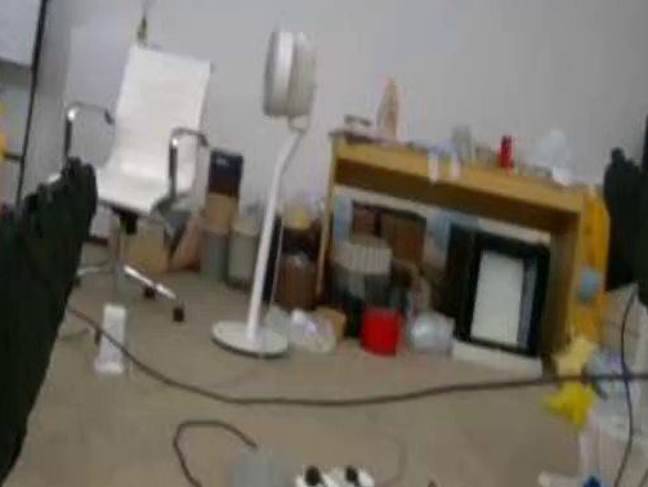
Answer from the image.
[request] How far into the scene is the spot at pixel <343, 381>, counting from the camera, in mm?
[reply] 2462 mm
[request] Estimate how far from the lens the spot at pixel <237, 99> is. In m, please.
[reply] 4.162 m
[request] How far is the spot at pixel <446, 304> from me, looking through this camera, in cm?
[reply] 355.3 cm
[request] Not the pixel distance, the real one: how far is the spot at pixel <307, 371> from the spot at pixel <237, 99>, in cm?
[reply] 206.7 cm
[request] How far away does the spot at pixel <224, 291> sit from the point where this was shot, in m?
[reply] 3.406 m
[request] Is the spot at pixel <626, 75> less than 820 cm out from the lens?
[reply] yes
